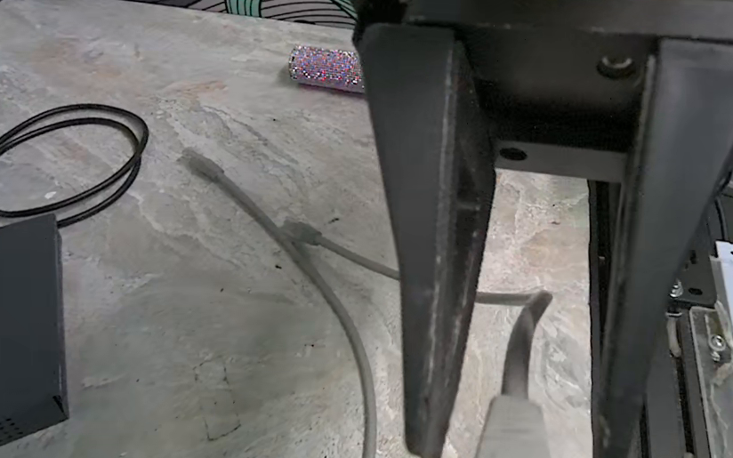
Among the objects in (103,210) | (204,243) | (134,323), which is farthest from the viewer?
(103,210)

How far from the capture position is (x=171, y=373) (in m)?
0.445

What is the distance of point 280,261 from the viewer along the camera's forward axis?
0.501 meters

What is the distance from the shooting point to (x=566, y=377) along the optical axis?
40.5 centimetres

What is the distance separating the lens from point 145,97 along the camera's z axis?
0.664 meters

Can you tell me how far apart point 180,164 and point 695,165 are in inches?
21.29

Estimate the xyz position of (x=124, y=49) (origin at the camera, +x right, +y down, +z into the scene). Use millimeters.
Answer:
(-258, -191, 731)

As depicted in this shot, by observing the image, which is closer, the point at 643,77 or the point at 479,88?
the point at 643,77

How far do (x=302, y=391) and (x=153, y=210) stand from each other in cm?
21.8

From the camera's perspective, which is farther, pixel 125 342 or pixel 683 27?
pixel 125 342

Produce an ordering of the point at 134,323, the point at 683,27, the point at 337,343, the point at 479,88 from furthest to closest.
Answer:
the point at 134,323 → the point at 337,343 → the point at 479,88 → the point at 683,27

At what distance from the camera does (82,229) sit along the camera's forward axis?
1.787 ft

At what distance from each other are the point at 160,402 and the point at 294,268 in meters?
0.123

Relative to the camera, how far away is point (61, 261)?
52.2 cm

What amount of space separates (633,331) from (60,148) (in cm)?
61.1

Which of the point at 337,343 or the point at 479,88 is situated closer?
the point at 479,88

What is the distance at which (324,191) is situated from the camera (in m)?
0.552

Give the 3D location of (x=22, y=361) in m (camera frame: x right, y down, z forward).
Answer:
(-0.202, 0.072, 0.433)

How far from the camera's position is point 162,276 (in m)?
0.504

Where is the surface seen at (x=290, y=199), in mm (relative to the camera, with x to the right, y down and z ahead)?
(-60, -26, 548)

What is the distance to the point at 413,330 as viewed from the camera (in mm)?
120

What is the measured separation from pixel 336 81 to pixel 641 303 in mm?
562

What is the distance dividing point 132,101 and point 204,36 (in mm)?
130
